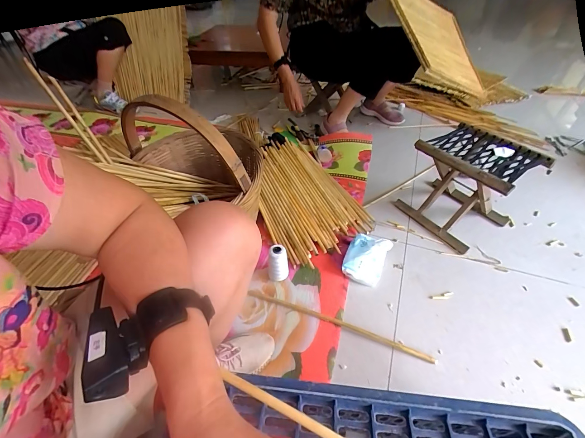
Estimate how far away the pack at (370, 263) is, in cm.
80.1
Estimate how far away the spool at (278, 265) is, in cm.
76.1
